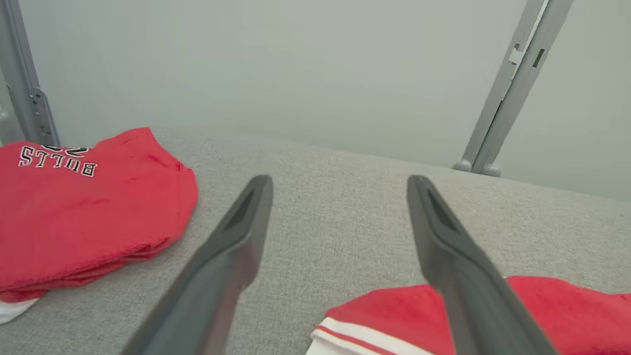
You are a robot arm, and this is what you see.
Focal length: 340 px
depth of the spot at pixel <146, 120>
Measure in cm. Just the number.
77.5

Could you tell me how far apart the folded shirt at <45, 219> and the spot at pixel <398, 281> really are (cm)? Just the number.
26.7

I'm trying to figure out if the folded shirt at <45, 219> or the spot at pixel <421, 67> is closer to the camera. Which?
folded shirt at <45, 219>

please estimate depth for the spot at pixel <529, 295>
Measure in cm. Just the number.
20.5

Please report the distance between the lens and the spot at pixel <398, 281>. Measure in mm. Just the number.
276

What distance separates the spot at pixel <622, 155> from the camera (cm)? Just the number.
70.2

